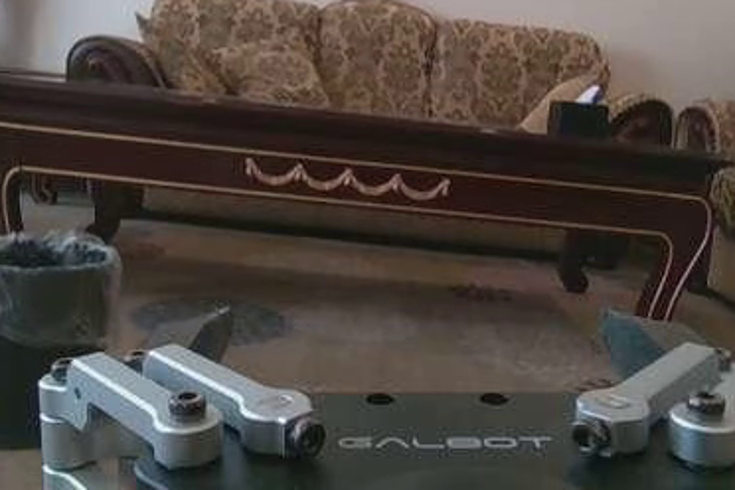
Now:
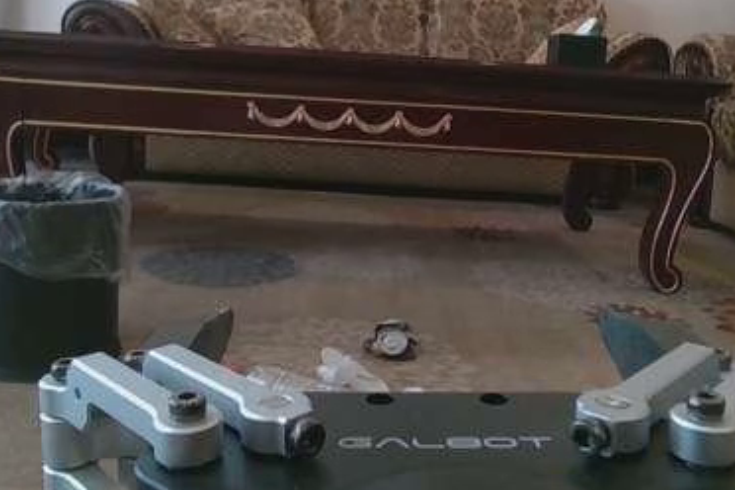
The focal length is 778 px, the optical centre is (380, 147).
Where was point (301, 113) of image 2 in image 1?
[299, 172]
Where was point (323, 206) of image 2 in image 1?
[318, 255]
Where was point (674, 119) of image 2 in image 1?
[673, 194]
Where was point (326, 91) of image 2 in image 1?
[325, 151]
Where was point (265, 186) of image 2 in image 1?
[262, 231]
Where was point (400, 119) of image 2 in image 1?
[397, 182]
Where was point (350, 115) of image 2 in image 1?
[348, 176]
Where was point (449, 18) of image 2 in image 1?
[453, 68]
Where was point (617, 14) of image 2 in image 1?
[621, 71]
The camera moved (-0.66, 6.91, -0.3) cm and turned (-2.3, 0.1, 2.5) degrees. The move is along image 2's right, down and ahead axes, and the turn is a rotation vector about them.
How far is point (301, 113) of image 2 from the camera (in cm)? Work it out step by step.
In image 1: (299, 172)
Lens distortion: small
Without the rotation = (299, 172) rotated by (2.3, -0.1, -2.5) degrees = (298, 144)
Parallax in y = 144 - 113 = 31 px
Pixels from centre = 144 - 147 = -3 px
Depth = (focal length * move down - pixels from centre * move ahead) / parallax = (778 * 6.91 - (-3) * (-0.3)) / 31 = (5375.98 - 0.9) / 31 = 5375.08 / 31 = 173.4 cm
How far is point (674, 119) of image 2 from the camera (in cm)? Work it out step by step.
In image 1: (673, 194)
Lens distortion: small
Without the rotation = (673, 194) rotated by (2.3, -0.1, -2.5) degrees = (672, 150)
Parallax in y = 150 - 119 = 31 px
Pixels from centre = 150 - 147 = 3 px
Depth = (focal length * move down - pixels from centre * move ahead) / parallax = (778 * 6.91 - 3 * (-0.3)) / 31 = (5375.98 - (-0.9)) / 31 = 5376.88 / 31 = 173.4 cm
